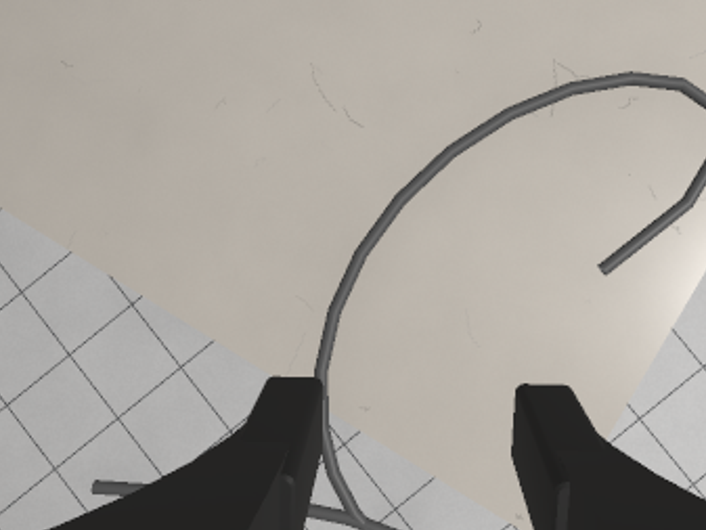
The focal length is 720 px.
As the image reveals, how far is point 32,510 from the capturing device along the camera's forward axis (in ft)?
0.694

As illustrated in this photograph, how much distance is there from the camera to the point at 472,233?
0.653ft

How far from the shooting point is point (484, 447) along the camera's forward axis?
7.78 inches

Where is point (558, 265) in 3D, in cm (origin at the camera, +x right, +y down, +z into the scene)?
(5.7, 0.0, 19.6)

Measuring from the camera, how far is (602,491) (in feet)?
0.285

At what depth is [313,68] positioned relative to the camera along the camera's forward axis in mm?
205

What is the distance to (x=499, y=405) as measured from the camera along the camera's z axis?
0.197 meters

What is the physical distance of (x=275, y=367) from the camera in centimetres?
20.4

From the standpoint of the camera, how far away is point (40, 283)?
212 millimetres

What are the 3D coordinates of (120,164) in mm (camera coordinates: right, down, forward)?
(-66, -29, 210)

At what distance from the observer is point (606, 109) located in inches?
7.69

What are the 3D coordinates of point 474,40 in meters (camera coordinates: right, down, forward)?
(0.034, -0.063, 0.200)
